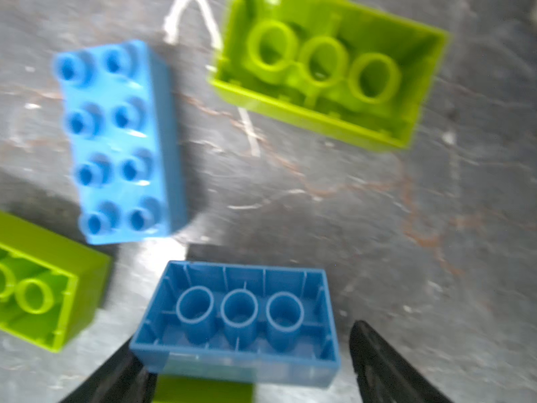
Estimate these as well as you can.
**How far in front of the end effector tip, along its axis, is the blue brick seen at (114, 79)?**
2.5 cm.

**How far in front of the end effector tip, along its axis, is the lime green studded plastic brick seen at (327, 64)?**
2.3 cm.

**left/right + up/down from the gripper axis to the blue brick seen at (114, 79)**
4.8 cm left, 8.8 cm up.

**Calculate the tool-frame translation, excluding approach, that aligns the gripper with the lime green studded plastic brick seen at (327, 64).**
2.3 cm right, 9.2 cm up.

